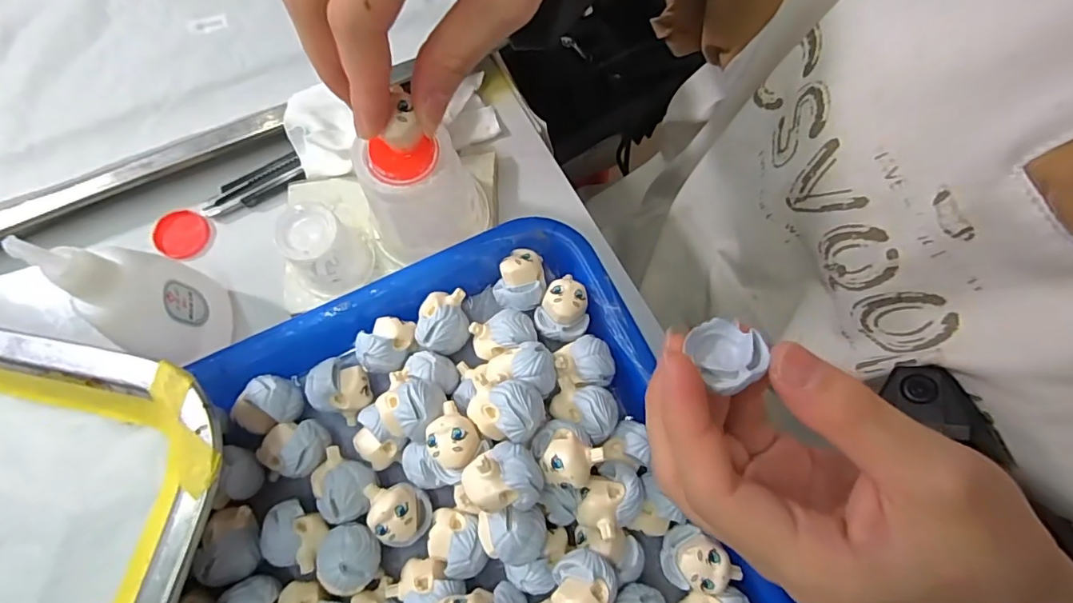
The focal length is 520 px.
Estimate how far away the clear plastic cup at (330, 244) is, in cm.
24.0
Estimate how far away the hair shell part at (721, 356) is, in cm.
16.0
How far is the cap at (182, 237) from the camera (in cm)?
26.6
